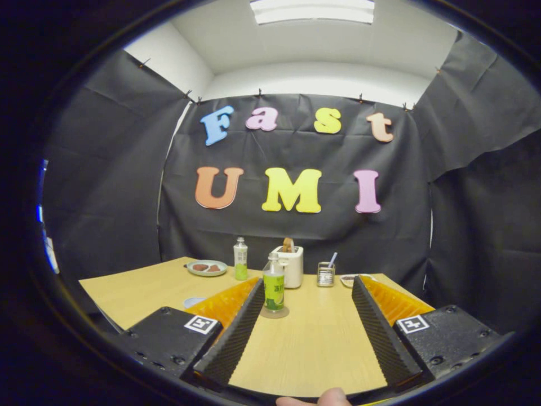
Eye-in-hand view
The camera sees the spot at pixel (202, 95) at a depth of 138.2 centimetres.
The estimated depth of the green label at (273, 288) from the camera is 46.9 centimetres.
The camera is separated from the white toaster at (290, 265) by 69.8 centimetres.
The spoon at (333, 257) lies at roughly 78.0 centimetres from the camera.
